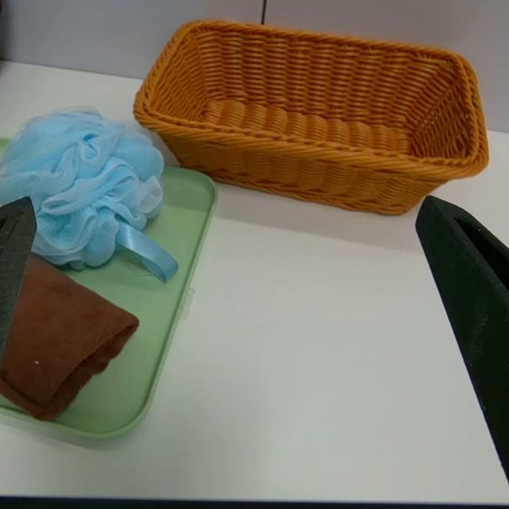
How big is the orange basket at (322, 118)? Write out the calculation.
Actual span ≈ 28.9 cm
Opposite edges: (137, 95), (486, 141)
Apparent span = √((486 − 137)² + (141 − 95)²) = 352 px
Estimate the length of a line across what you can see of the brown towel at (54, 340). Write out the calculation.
Actual span ≈ 8.6 cm
Opposite edges: (16, 404), (86, 288)
Apparent span = √((86 − 16)² + (404 − 288)²) = 135 px
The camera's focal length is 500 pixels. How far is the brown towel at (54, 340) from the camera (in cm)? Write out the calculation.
Distance = focal length × actual span / apparent span = 500 × 8.6 / 135 = 31.9 cm
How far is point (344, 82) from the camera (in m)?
0.52
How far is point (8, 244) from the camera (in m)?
0.10
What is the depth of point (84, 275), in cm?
41.5
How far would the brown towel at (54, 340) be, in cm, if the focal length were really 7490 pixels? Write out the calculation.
Distance = focal length × actual span / apparent span = 7490 × 8.6 / 135 = 477.1 cm
